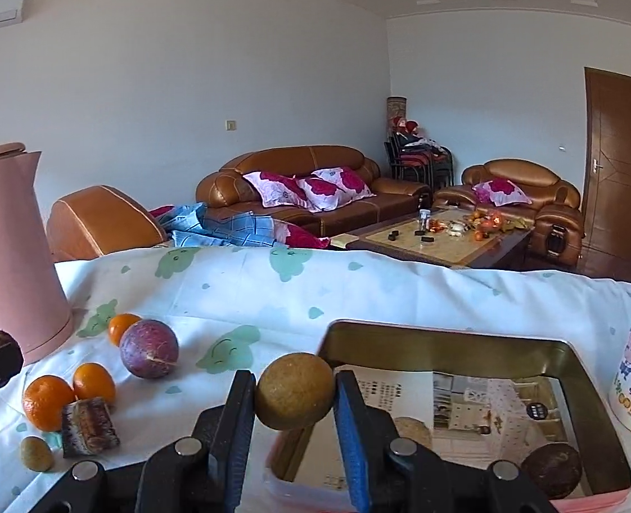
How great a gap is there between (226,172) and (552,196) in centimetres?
313.0

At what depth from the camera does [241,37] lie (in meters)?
2.64

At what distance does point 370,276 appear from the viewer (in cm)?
32.2

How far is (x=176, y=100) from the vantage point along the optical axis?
2377mm

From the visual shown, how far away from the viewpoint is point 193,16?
2253mm

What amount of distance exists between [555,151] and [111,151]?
171.10 inches

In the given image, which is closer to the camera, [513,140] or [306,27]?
[306,27]

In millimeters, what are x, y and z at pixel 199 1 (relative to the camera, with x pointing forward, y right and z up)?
(2249, -922, 2229)

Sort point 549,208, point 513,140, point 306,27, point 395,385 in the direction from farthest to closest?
point 513,140, point 306,27, point 549,208, point 395,385

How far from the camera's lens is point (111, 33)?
1.83 metres

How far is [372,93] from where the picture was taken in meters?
4.04

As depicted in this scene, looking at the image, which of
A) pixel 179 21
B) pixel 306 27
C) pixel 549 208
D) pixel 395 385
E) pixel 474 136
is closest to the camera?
pixel 395 385

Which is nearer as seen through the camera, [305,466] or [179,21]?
[305,466]

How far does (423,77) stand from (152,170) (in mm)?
3518

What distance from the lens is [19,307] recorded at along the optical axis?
0.841 feet

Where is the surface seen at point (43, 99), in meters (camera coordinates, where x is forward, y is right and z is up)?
(1.616, -1.794, 1.134)

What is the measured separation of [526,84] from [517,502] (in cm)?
446.4

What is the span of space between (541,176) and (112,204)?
12.379 feet

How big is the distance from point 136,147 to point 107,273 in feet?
7.51

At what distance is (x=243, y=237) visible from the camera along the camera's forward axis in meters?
1.50

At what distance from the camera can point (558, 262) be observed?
2533 mm

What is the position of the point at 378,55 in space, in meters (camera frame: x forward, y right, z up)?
(4.019, 0.876, 2.693)

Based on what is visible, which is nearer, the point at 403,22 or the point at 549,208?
the point at 549,208
